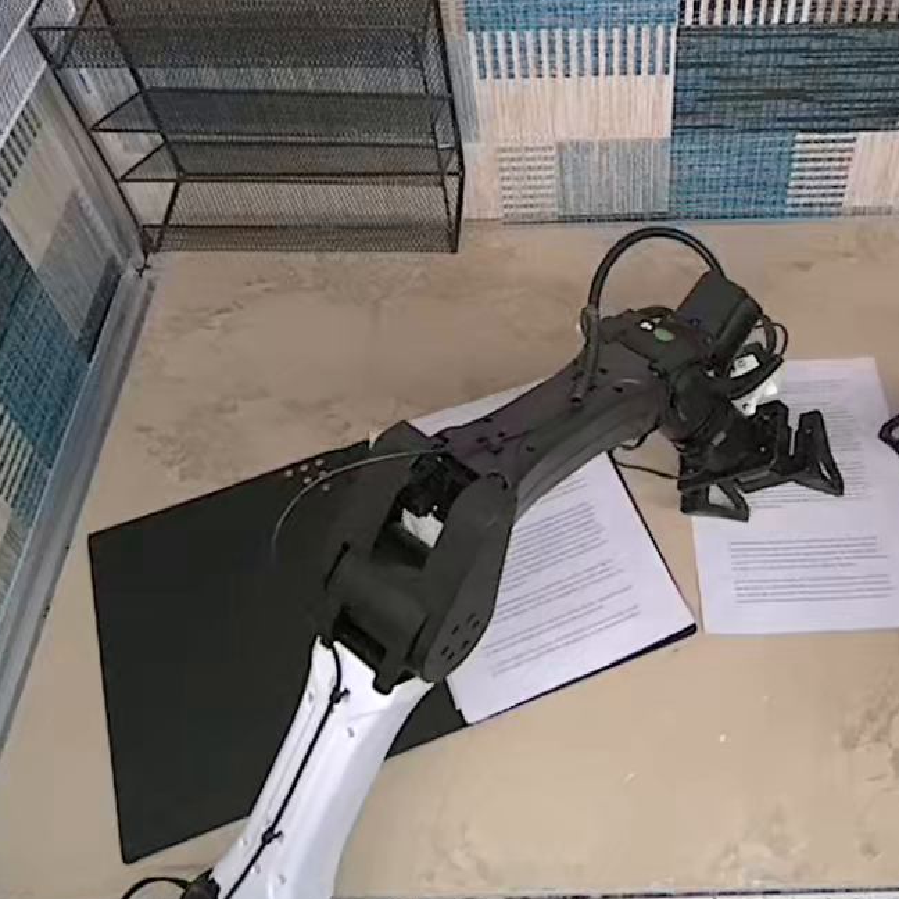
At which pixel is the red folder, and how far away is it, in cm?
(197, 590), 73.1 cm
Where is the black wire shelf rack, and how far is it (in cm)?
(243, 95), 112.3 cm
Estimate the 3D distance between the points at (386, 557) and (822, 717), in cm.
45.4
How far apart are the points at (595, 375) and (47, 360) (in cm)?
68.8
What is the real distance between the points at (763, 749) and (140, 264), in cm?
88.6
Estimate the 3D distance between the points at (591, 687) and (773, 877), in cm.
20.0
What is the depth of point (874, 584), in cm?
95.3
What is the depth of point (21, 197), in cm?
104.5
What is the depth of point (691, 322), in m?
0.820
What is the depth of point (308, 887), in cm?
65.2
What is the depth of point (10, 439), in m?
1.020
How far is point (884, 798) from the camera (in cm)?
83.8
